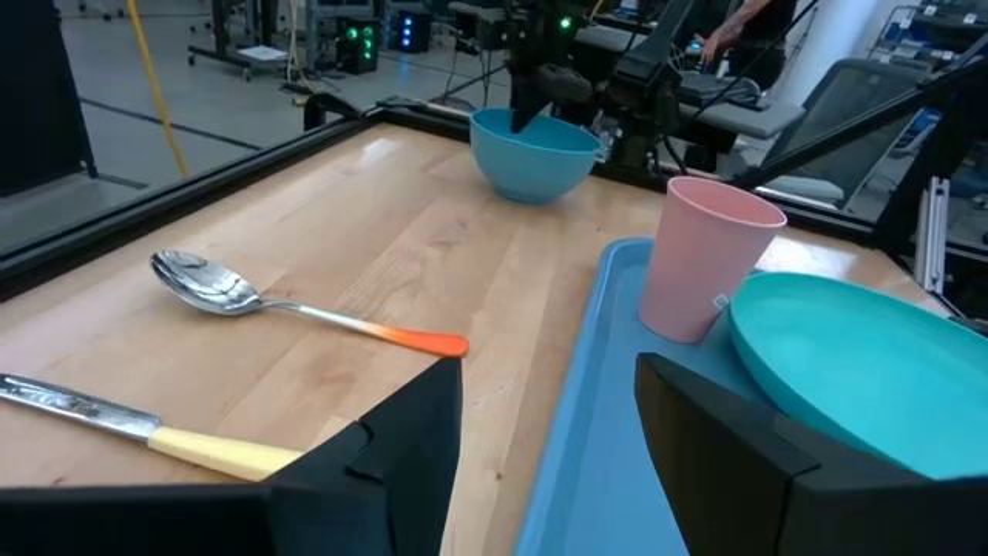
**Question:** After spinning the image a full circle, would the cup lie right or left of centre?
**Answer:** right

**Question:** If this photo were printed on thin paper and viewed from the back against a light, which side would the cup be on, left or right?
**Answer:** left

